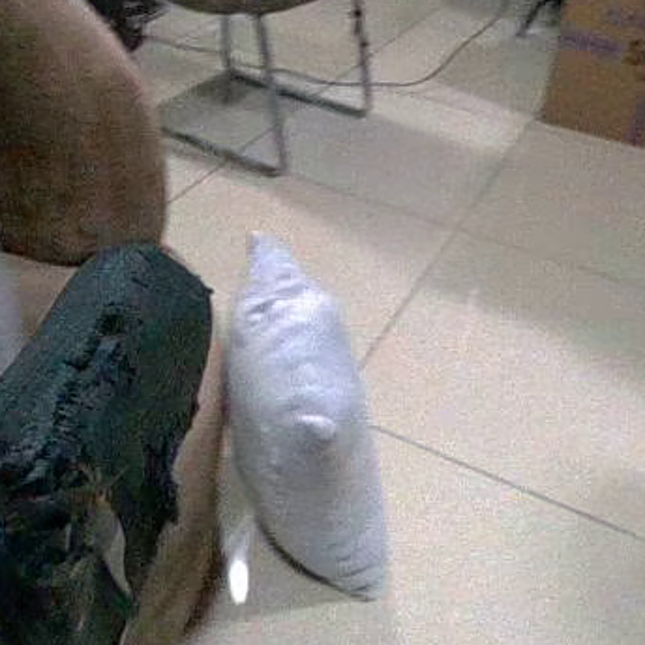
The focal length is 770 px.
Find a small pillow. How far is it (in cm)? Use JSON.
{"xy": [295, 389], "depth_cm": 69.1}
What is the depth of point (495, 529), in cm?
99.9
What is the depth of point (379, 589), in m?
0.92
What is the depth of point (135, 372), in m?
0.07
